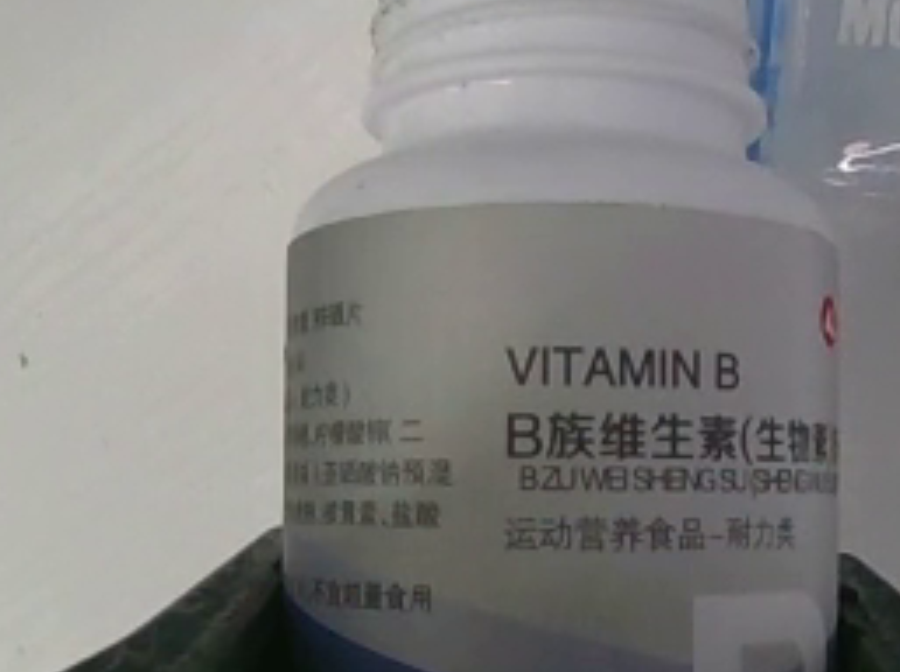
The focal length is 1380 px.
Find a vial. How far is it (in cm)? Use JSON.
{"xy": [562, 309], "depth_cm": 10.3}
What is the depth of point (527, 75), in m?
0.112
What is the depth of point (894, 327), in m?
0.185
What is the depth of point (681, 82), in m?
0.115
